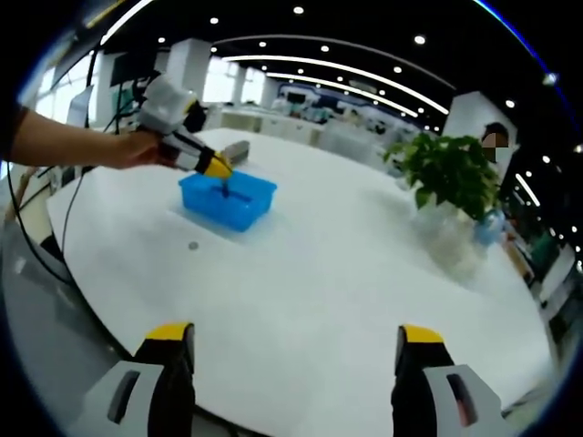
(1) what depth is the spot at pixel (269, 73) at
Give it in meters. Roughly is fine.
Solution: 4.5 m.
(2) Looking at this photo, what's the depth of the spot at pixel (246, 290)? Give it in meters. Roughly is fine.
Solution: 0.2 m.
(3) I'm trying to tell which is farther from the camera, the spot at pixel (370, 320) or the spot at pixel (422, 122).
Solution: The spot at pixel (422, 122).
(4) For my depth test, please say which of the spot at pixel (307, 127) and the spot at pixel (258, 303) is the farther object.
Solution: The spot at pixel (307, 127).
